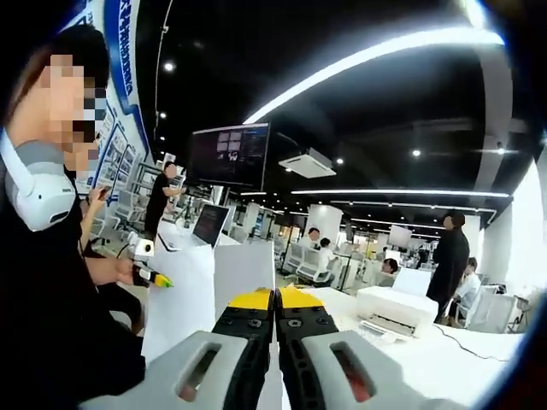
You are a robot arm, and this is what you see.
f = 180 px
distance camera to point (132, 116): 212 centimeters
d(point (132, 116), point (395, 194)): 646 centimeters
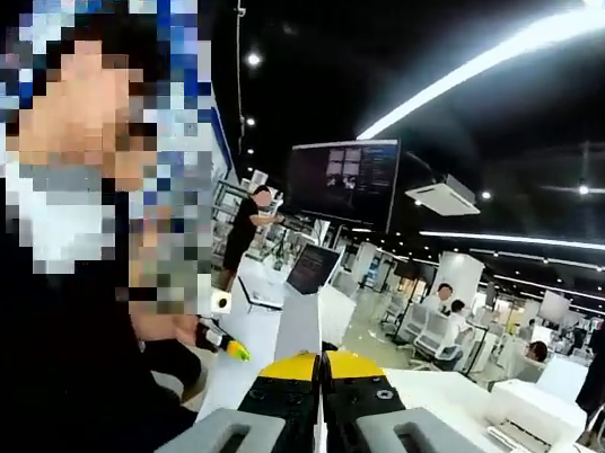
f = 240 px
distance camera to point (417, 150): 283 centimeters
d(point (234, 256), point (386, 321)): 367 centimeters
